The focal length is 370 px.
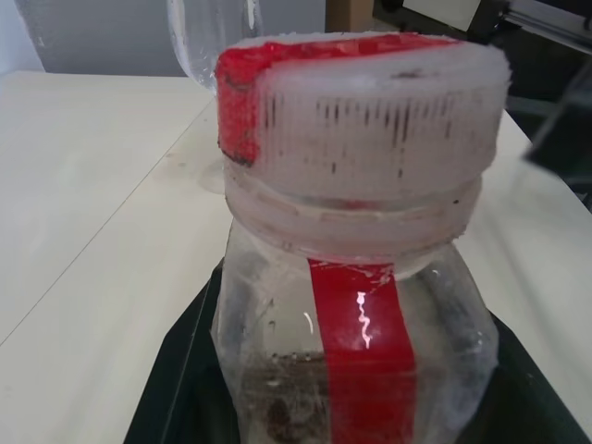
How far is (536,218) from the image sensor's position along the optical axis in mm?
294

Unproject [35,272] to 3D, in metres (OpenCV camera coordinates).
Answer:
(-0.187, 0.035, 0.259)

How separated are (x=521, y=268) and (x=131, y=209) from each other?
0.310 metres

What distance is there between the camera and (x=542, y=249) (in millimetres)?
268

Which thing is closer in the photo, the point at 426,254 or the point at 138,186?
the point at 426,254

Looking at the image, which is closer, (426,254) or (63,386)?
(426,254)

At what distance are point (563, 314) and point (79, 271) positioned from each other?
1.066 ft

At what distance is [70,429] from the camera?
0.176 m

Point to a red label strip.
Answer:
[363,362]

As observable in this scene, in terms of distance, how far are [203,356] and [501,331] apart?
54 mm

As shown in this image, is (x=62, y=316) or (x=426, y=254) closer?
(x=426, y=254)

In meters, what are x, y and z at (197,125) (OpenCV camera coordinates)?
(-0.121, -0.121, 0.447)

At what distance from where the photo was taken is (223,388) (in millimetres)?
61

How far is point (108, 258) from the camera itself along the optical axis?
27.0 centimetres

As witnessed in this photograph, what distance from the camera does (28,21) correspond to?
0.663 metres

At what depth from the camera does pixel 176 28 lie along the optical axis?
237 mm

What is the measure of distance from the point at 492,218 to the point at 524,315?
0.094m

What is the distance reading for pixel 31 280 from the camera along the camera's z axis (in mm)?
253
